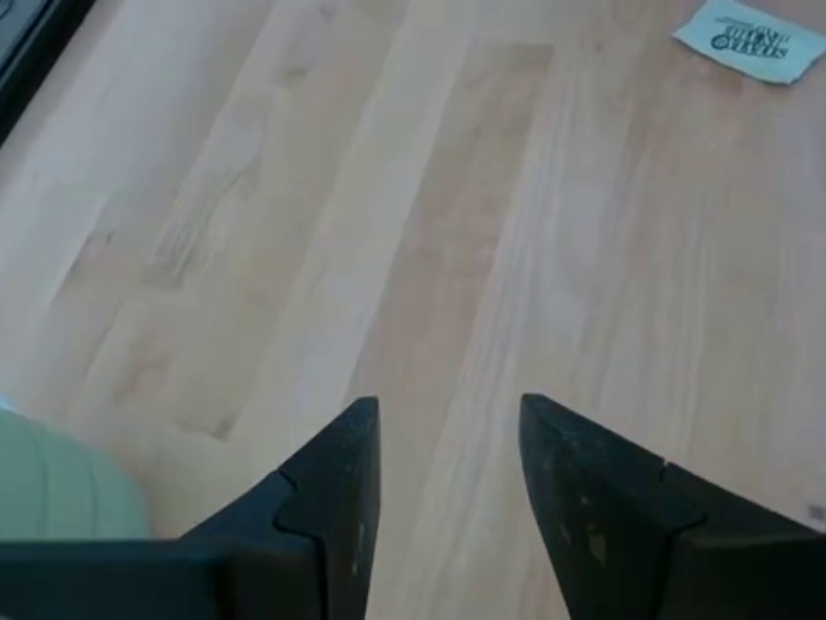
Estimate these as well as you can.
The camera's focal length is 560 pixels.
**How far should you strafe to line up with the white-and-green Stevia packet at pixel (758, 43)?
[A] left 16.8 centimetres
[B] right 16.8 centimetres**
[B] right 16.8 centimetres

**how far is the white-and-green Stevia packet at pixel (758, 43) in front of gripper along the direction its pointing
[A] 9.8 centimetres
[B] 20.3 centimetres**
[B] 20.3 centimetres

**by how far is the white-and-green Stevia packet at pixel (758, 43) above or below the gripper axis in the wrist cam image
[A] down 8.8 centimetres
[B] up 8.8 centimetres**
[B] up 8.8 centimetres

